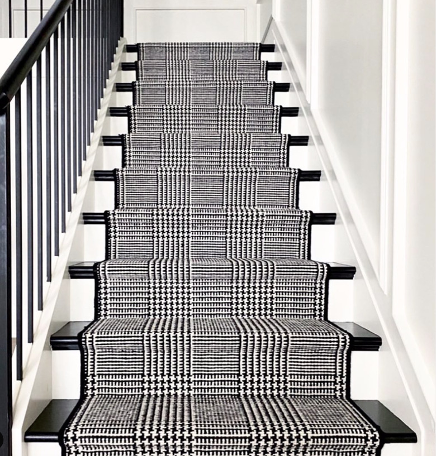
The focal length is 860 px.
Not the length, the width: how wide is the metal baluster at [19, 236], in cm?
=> It's about 1.8 cm across.
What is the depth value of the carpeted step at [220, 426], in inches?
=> The camera is 89.7 in from the carpeted step at [220, 426].
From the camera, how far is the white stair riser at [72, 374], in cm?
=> The white stair riser at [72, 374] sits about 251.5 cm away.
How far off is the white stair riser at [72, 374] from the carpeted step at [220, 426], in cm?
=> Roughly 50.4 cm in a straight line.
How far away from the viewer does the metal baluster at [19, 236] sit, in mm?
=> Depth: 2322 mm.
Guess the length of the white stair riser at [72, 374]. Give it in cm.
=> I'd guess 95.3 cm.
